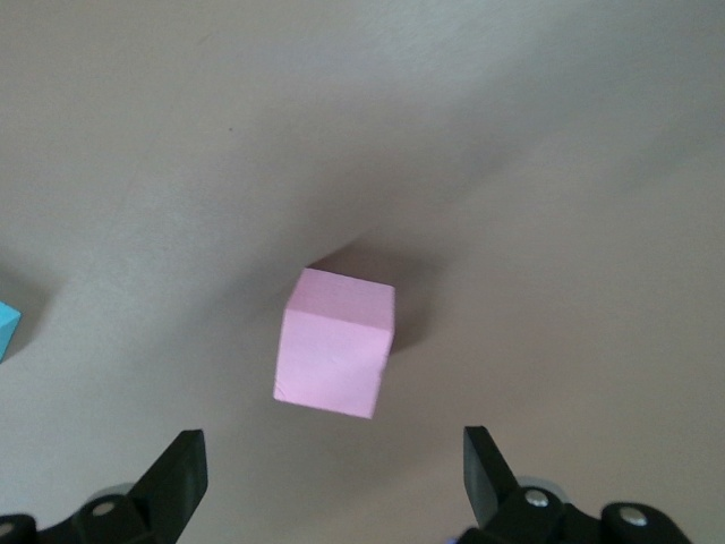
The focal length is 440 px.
Can I get the width of the purple block?
[a] 19.6 centimeters
[b] 5.6 centimeters
[c] 10.5 centimeters
=> b
The length of the purple block is what?
[a] 8.2 centimeters
[b] 5.1 centimeters
[c] 13.1 centimeters
=> a
What distance is the purple block from the camera at?
[a] 43.0 centimeters
[b] 22.7 centimeters
=> b
